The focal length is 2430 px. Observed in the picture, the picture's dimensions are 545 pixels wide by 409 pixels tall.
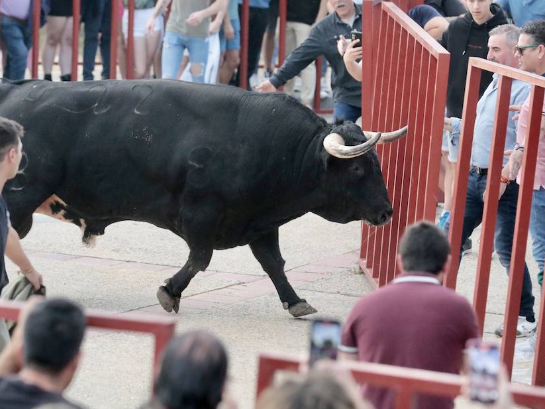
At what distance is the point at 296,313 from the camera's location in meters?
13.7

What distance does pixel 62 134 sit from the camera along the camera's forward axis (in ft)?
45.3

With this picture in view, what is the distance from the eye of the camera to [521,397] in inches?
252

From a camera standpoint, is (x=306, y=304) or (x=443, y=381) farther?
(x=306, y=304)

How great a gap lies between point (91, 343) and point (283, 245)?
4.96 m

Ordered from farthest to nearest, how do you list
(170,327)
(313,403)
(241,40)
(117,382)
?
(241,40)
(117,382)
(170,327)
(313,403)

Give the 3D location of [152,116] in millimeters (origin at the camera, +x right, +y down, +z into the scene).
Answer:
(-687, -505, 13904)

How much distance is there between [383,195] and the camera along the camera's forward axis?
13.9 meters

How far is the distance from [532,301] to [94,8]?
519 inches

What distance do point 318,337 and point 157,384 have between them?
1.45 feet

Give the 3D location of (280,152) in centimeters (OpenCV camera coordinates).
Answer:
(5, -29, 1385)

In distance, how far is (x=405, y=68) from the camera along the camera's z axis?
14.1 meters

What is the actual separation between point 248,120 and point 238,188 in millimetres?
463

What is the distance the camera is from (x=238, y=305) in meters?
14.3

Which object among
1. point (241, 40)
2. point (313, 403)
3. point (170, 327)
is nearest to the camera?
point (313, 403)

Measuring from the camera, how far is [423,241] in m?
8.15

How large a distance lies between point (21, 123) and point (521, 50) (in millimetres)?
2926

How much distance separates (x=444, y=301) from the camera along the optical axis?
797cm

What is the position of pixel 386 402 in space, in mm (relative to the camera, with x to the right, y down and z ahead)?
(382, 665, 8167)

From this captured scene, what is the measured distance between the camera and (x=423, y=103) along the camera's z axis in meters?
13.4

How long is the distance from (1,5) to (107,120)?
10.7 meters

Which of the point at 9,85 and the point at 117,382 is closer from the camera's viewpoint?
the point at 117,382

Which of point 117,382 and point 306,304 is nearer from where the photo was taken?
point 117,382
